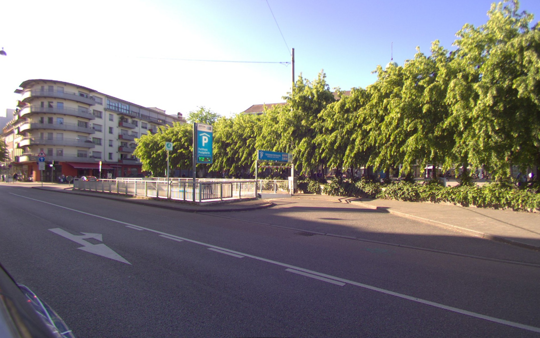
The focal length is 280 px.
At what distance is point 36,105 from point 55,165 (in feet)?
38.1

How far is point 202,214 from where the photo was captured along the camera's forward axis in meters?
11.5

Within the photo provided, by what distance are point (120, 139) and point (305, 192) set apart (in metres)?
56.7

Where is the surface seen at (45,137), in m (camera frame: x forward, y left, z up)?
(51.32, 40.39, 5.34)

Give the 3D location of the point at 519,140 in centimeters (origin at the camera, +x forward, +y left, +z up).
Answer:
(1020, -924, 97)

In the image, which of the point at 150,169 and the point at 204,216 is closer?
the point at 204,216

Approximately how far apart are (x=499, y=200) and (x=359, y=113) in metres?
7.09

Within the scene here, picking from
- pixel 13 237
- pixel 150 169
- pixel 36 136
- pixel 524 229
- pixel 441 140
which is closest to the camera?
pixel 13 237

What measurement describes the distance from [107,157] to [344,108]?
194 ft

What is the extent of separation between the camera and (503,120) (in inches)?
405

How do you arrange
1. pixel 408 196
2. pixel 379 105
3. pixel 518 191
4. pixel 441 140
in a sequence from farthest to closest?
pixel 379 105, pixel 408 196, pixel 441 140, pixel 518 191

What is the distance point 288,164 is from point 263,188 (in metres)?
4.45

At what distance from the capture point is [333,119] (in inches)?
700

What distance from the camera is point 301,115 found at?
19.9m

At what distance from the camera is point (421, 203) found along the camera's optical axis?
532 inches

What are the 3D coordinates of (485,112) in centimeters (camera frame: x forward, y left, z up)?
(1058, -829, 202)

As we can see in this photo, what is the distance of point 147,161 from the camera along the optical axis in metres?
34.7

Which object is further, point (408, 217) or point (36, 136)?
point (36, 136)

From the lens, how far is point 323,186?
64.3ft

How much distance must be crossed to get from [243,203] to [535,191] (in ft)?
40.4

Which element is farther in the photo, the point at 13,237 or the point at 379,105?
the point at 379,105

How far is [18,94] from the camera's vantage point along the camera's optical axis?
5848 centimetres

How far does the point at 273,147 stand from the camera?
23.1 metres
